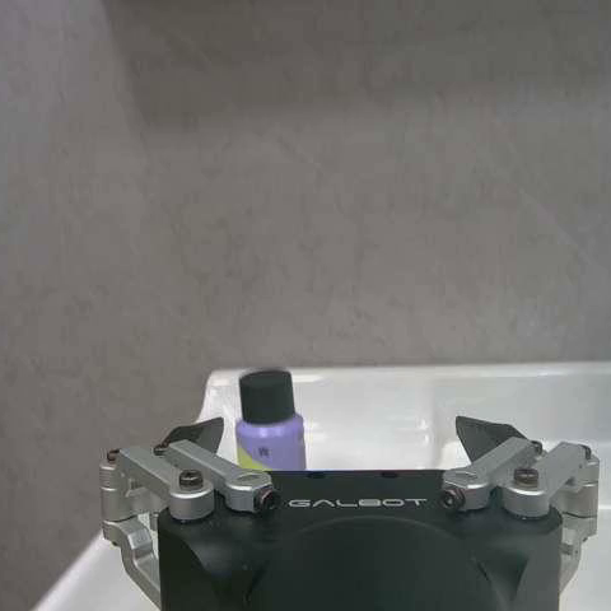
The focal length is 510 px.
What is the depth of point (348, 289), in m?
0.475
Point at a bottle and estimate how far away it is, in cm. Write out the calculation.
Position in the image: (271, 427)
Endpoints: (239, 420), (302, 420)
Apparent size = 302 - 239 = 63 px
Physical size ≈ 3.9 cm
Depth = focal length * physical size / apparent size = 510 * 3.9 / 63 = 31.6 cm
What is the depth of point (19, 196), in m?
0.500
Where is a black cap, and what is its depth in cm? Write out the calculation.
Position in the image: (266, 388)
Endpoints: (240, 399), (292, 393)
Apparent size = sqrt((292 - 240)^2 + (399 - 393)^2) = 52 px
Physical size ≈ 3.2 cm
Depth = focal length * physical size / apparent size = 510 * 3.2 / 52 = 31.4 cm
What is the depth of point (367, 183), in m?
0.451
